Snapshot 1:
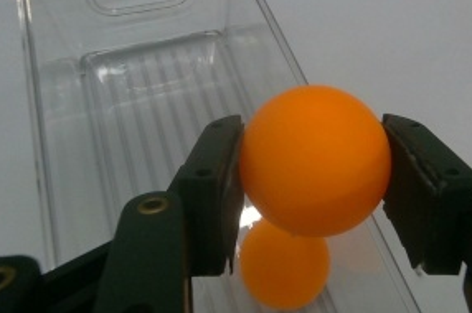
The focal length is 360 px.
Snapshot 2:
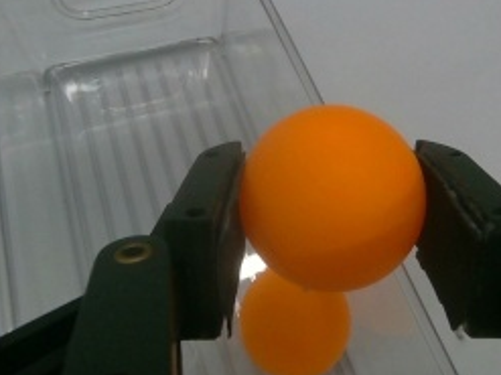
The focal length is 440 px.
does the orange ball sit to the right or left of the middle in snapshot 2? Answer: right
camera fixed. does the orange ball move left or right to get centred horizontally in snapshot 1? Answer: left
